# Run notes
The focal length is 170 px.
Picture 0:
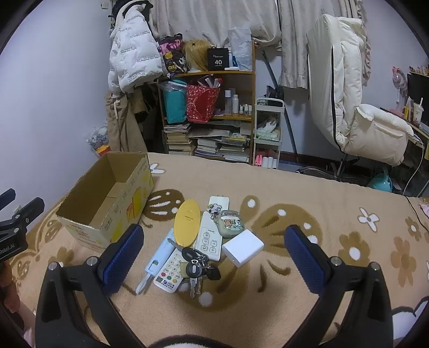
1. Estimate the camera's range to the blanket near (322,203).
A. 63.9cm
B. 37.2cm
B
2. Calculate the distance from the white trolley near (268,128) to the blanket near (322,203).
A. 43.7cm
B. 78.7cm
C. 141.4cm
B
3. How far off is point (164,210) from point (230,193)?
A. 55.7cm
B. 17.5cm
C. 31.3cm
B
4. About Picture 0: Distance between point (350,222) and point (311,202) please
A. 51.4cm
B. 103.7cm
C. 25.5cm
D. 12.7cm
D
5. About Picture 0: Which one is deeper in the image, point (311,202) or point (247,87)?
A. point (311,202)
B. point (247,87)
B
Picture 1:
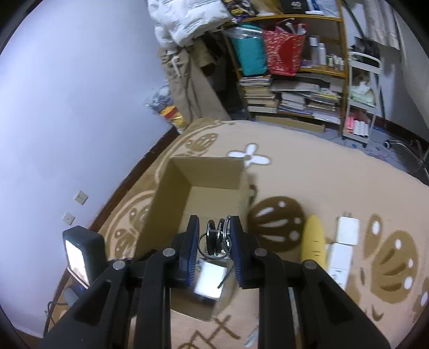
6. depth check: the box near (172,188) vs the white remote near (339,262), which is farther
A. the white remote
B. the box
B
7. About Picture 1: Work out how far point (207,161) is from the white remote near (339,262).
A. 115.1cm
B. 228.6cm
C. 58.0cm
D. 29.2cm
D
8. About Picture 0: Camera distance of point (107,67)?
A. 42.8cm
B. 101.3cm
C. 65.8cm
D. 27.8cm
B
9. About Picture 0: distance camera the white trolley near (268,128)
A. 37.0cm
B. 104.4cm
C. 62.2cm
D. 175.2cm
B
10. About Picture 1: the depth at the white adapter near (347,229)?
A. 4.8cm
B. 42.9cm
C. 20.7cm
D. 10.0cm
C
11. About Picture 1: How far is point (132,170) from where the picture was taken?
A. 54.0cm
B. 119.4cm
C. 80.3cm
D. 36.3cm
B
